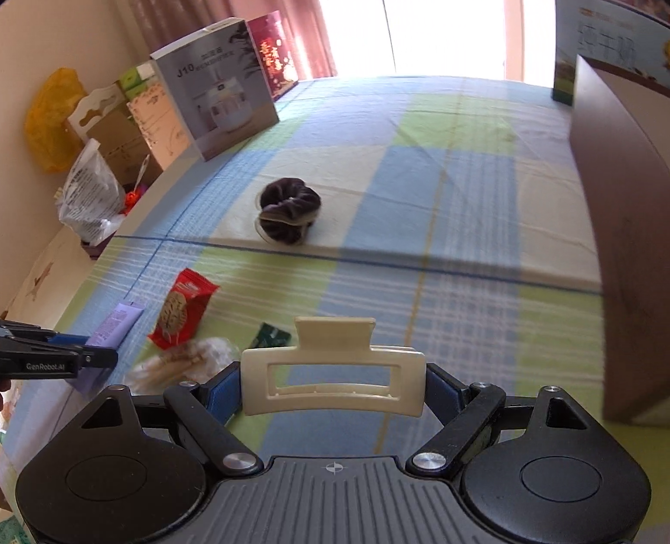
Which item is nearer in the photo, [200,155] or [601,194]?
[601,194]

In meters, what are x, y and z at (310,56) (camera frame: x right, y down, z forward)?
(-0.106, -0.952, 1.196)

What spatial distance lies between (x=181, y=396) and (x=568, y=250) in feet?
0.89

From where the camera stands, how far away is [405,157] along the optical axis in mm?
329

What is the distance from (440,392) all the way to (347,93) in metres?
0.51

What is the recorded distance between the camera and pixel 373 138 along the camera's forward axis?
367 mm

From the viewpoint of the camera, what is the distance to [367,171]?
1.069 ft

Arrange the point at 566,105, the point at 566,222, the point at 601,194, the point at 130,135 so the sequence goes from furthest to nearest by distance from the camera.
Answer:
the point at 130,135 → the point at 566,105 → the point at 566,222 → the point at 601,194

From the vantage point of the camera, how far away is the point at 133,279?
1.007 ft

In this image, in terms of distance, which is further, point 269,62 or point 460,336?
point 269,62

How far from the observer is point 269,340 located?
219 millimetres

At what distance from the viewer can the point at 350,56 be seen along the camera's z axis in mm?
1227

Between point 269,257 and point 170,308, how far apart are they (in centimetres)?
9.6

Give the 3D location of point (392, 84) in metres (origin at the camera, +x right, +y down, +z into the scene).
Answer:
(0.098, -0.320, 0.479)

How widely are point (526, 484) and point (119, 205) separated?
1190 millimetres

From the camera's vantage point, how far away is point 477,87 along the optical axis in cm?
43.0

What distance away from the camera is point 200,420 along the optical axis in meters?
0.07

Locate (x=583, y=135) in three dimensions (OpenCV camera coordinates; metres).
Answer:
(0.255, -0.145, 0.237)

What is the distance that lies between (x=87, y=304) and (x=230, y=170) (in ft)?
0.82

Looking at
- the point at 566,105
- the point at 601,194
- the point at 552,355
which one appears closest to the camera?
the point at 552,355

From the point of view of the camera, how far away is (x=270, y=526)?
3.8 cm

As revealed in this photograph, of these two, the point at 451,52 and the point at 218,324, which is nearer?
the point at 218,324

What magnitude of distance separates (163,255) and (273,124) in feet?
0.87
